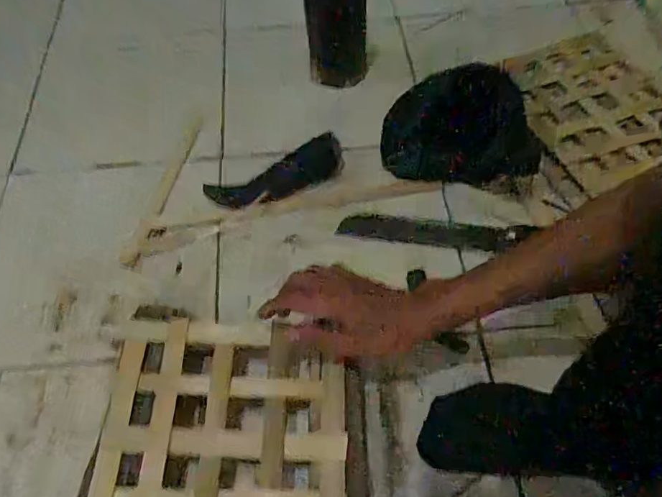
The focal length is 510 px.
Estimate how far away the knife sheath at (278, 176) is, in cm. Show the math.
Endpoints: (215, 203), (342, 148)
True span ≈ 18.4 cm
Span in pixels = √((342 − 215)² + (203 − 148)²) = 138 px
Depth = focal length × true span ÷ span in pixels = 510 × 18.4 ÷ 138 = 68.0 cm
